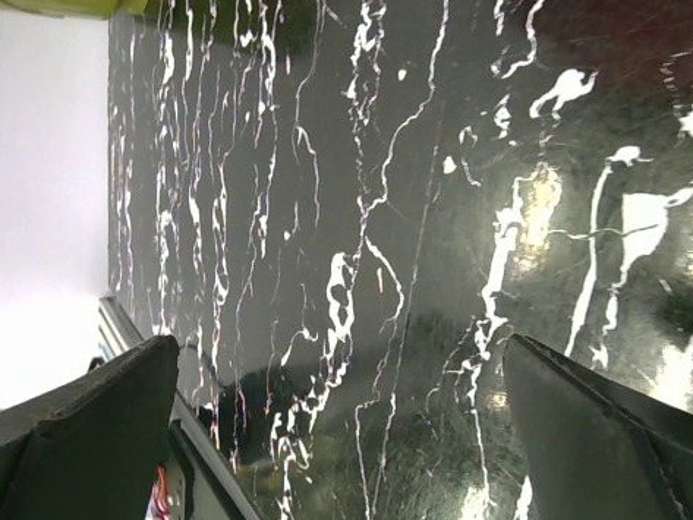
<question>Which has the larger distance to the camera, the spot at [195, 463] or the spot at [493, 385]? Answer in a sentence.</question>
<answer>Of the spot at [195, 463] and the spot at [493, 385], the one with the larger depth is the spot at [195, 463].</answer>
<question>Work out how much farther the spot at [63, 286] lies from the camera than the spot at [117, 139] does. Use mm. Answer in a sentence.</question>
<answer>The depth gap between the spot at [117, 139] and the farther spot at [63, 286] is 107 mm.</answer>
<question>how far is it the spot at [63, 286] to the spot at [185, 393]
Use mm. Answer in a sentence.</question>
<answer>A string stretched from the spot at [63, 286] to the spot at [185, 393] would measure 367 mm.</answer>
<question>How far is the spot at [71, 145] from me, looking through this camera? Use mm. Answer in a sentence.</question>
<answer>The estimated depth of the spot at [71, 145] from the camera is 723 mm.</answer>
